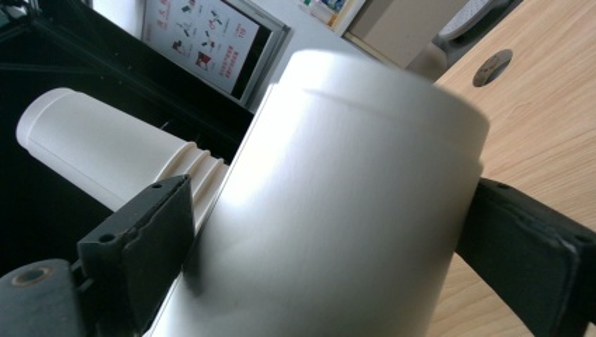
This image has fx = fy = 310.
[request] Quick one: depth of the spot at pixel <339, 174> in m?
[reply] ~0.064 metres.
[request] which of the spot at pixel <59, 142> and the spot at pixel <273, 245> does the camera see from farther away
[reply] The spot at pixel <59, 142>.
[request] What's the z-distance of the spot at pixel <16, 186> from the camera in m?
[reply] ~1.290 metres.
[request] Work out how far the spot at pixel <423, 139> is from the camera's viewpoint. Answer in m.
[reply] ~0.064 metres.
[request] Looking at this photo, what's the depth of the spot at pixel <526, 14> in m?
[reply] ~0.344 metres.
[request] What depth would a depth sensor at the camera report for the spot at pixel <198, 136> in m?
[reply] ~1.773 metres.
[request] need distance the spot at pixel <526, 14> to the spot at pixel <423, 139>
Answer in m.
[reply] ~0.401 metres.
[request] How much distance lies between the spot at pixel <16, 186> and the spot at pixel <198, 136>, point to point in m?
[reply] ~0.830 metres.
